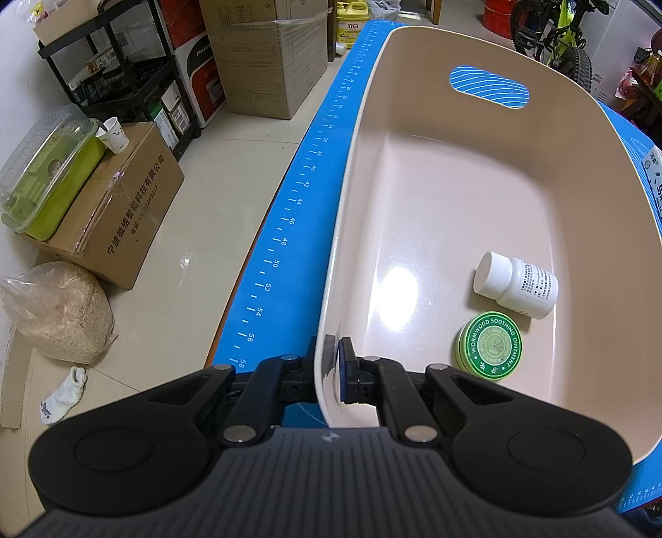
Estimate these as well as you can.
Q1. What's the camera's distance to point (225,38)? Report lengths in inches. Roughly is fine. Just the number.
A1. 26

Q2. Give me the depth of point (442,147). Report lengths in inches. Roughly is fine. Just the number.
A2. 11

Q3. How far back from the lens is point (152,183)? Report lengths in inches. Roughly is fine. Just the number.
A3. 27

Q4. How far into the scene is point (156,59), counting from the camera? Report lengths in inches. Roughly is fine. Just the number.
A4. 24

